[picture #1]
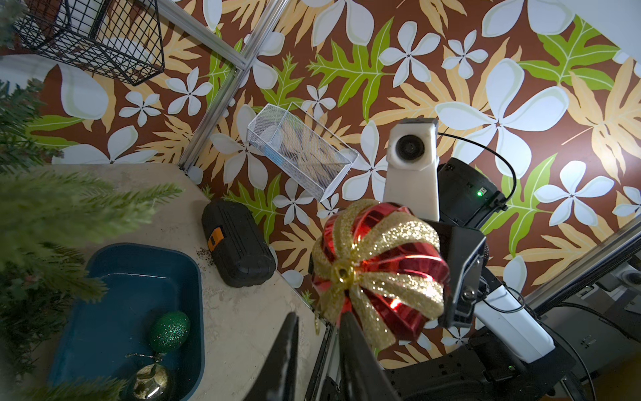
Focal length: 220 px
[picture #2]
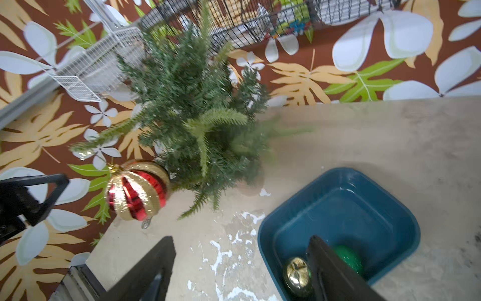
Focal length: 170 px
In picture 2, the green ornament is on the right.
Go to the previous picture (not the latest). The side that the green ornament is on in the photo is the left.
